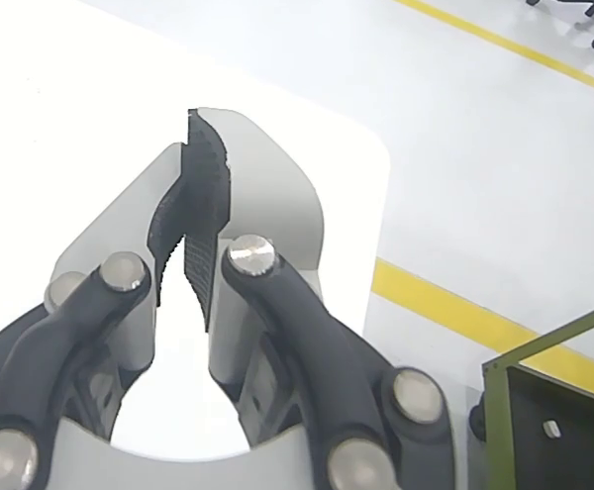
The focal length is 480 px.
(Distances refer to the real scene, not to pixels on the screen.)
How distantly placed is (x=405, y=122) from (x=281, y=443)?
5.489 ft

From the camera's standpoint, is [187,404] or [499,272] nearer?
[187,404]

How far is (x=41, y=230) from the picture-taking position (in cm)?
35.6

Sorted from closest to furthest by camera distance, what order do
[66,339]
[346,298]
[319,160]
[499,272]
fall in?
[66,339]
[346,298]
[319,160]
[499,272]

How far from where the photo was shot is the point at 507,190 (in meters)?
1.649

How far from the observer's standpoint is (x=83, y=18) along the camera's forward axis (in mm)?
481

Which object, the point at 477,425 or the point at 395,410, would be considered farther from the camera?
the point at 477,425

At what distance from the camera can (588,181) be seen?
6.046 feet

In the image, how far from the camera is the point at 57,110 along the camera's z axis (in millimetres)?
415

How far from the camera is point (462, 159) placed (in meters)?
1.646

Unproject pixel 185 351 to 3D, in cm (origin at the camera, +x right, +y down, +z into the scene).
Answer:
(-8.3, 7.9, 36.1)

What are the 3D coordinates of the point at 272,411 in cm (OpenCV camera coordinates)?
(-0.5, 2.8, 8.8)

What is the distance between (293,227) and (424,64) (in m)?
1.973

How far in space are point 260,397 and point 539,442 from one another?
3.619ft

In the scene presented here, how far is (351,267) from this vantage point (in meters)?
0.450

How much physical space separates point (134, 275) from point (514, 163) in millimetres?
1842

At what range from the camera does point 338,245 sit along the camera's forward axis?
1.499 ft

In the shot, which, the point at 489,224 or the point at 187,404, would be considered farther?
the point at 489,224

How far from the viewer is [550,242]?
5.213 ft

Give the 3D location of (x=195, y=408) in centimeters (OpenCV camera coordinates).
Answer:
(-7.2, 11.2, 34.5)

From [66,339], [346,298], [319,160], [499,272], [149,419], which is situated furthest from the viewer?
[499,272]

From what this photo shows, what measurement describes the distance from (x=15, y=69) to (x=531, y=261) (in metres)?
1.455

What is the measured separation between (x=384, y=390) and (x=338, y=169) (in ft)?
1.423
